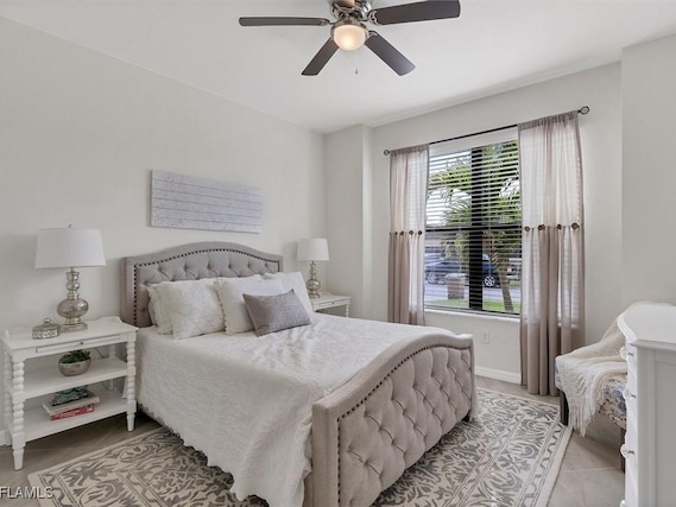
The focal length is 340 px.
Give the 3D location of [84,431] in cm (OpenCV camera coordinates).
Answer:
(-177, 125, 249)

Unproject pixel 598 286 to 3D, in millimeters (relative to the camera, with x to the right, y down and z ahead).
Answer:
(2169, 277, 2782)

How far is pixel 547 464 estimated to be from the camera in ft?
6.43

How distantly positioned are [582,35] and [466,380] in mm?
2582

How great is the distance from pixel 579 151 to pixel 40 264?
13.2 feet

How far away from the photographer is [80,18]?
7.72 feet

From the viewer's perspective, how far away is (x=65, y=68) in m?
2.59

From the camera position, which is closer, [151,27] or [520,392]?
[151,27]

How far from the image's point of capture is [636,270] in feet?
8.03

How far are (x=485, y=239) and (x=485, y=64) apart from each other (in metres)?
1.59

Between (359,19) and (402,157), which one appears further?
(402,157)

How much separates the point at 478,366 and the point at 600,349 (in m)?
1.36

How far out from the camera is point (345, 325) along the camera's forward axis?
275 cm

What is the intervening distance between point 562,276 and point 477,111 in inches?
71.7

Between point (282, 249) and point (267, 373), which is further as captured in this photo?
point (282, 249)

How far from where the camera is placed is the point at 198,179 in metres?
3.28

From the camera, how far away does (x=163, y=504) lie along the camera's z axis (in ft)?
5.67

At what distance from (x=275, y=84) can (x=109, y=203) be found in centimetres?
172

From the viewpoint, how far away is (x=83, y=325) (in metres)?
2.40

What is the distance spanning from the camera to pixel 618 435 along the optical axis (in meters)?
2.19

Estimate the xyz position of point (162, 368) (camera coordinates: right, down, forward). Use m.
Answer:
(-1.17, 0.77, 2.36)

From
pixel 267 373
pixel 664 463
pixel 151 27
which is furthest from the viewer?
pixel 151 27

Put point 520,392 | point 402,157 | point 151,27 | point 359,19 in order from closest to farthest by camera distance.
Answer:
point 359,19
point 151,27
point 520,392
point 402,157
